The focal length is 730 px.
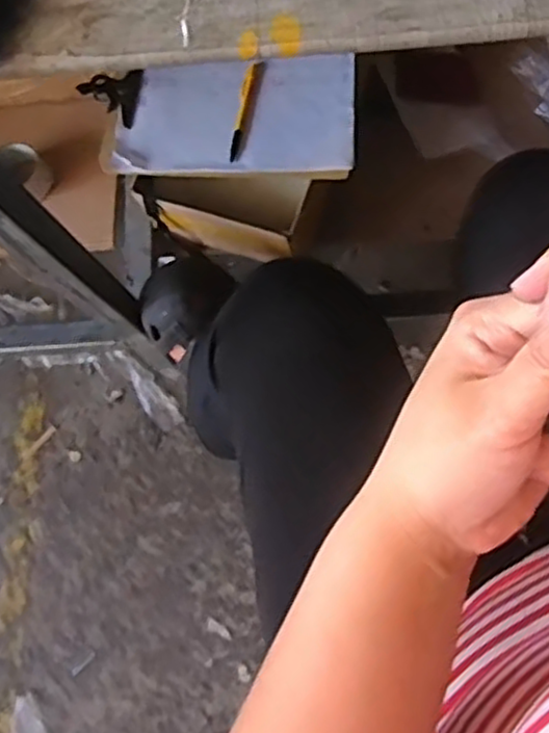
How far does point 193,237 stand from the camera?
0.956m

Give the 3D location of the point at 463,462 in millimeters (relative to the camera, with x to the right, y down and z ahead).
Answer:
(64, 30, 254)

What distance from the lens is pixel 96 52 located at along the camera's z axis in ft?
1.078

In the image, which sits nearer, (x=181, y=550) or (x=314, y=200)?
(x=314, y=200)

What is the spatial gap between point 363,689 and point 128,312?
630 millimetres

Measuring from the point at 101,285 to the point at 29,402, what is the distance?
0.425m

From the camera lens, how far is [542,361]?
23.1 cm

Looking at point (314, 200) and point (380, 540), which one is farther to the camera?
point (314, 200)

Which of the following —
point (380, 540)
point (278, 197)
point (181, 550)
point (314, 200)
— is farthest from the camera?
point (181, 550)

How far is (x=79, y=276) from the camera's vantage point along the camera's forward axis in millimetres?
714

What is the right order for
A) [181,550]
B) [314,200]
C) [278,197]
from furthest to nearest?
[181,550] → [314,200] → [278,197]

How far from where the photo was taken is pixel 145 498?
42.89 inches

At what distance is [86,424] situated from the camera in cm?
112.8

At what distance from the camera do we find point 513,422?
0.792ft

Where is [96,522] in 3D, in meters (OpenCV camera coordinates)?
(-0.240, 0.201, 1.099)

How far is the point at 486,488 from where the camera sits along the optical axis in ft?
0.839

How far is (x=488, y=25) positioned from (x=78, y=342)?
0.757 meters

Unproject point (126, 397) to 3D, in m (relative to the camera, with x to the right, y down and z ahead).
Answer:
(-0.213, 0.035, 1.126)

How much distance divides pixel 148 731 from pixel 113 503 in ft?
0.893

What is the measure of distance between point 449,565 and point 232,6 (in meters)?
0.257

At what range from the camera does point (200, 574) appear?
106.0 cm
